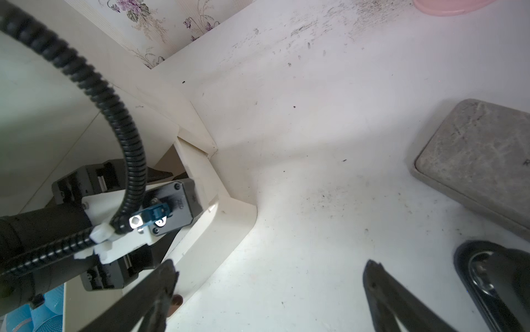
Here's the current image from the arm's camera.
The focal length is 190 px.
(1) Q: in the end effector's frame, how should the end effector translate to align with the grey tray seen at (472, 161)?
Solution: 15.2 cm to the right / 2.8 cm up.
